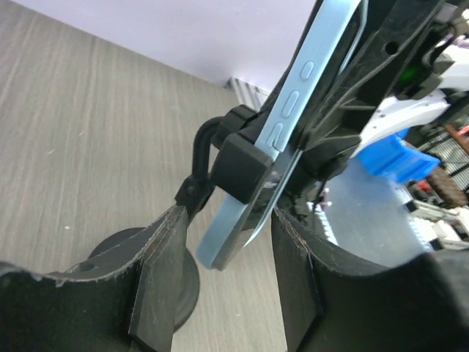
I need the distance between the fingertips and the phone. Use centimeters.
1.2 cm
